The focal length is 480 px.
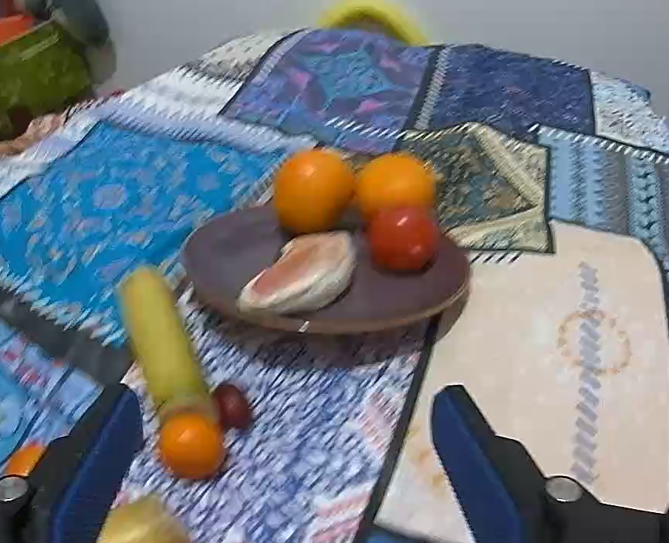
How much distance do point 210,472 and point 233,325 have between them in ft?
0.343

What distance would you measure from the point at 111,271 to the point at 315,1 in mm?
1186

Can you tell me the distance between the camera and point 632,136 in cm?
44.5

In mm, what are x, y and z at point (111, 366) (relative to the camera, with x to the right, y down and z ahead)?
(-138, 60, 271)

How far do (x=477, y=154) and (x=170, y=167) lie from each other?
300 mm

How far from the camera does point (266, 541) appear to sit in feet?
0.631

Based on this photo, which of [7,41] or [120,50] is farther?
[120,50]

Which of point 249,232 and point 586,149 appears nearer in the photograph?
point 249,232

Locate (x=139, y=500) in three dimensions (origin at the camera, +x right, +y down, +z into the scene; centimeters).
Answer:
(-8.5, 10.3, 18.3)

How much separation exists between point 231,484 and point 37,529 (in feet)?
0.557

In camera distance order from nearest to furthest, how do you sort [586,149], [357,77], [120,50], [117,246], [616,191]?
[117,246] → [616,191] → [586,149] → [357,77] → [120,50]

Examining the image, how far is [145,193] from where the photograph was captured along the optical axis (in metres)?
0.397

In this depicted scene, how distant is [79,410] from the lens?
0.805ft

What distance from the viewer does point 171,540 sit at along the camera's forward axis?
6.77 inches

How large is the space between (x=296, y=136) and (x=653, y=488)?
1.473 feet

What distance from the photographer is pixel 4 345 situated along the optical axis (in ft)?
0.885

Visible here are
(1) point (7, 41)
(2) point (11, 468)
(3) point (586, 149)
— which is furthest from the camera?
(1) point (7, 41)

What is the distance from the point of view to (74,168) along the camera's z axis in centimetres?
40.3

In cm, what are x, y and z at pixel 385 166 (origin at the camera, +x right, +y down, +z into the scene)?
(4.0, -8.0, 36.1)

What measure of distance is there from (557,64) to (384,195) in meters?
0.375

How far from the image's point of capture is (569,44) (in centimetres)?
111.7

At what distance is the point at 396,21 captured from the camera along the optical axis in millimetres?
1200
